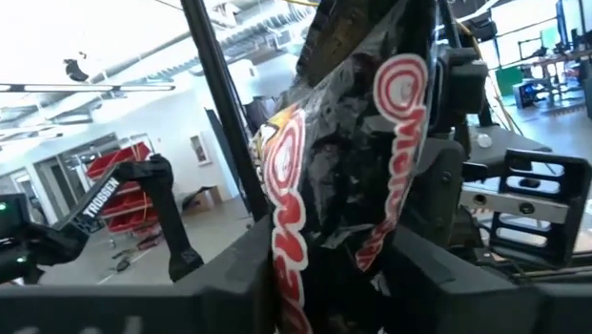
> Checking: how far is the surface at [336, 82] from the surface at [202, 127]?
5.33m.
> Between the surface at [576, 186] and the surface at [535, 28], which is further from where the shot was taken?
The surface at [535, 28].
> What distance separates the surface at [202, 127] from the camera?
5.13m.
> Tell me how far into the scene the surface at [336, 82] sits, measured from the camera.
0.07m.
> Which lies at the greater depth: the surface at [379, 189] or the surface at [99, 114]?
The surface at [99, 114].
> Tell me the distance between the camera and the surface at [207, 183].
5.17m.
